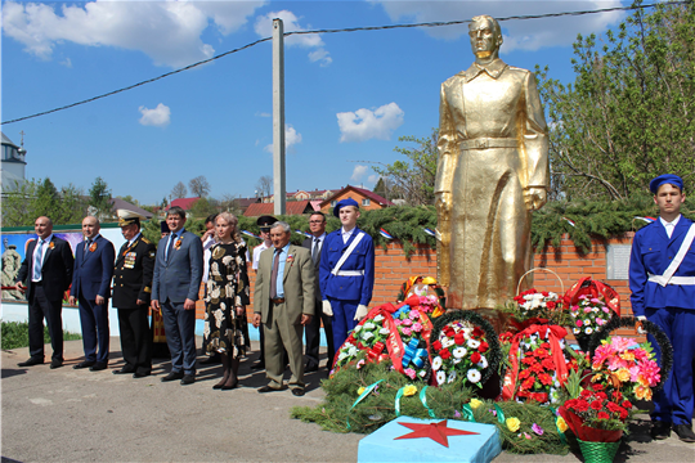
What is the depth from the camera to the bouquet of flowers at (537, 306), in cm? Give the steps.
Edge pixels: (511, 312), (563, 315)
Actual size across the view ~ 40.4 cm
Size in pixels = sqrt((563 - 511)**2 + (315 - 312)**2) = 52 px
Focal length ~ 520 px
Depth = focal length * actual size / size in pixels = 520 * 40.4 / 52 = 404.0 cm
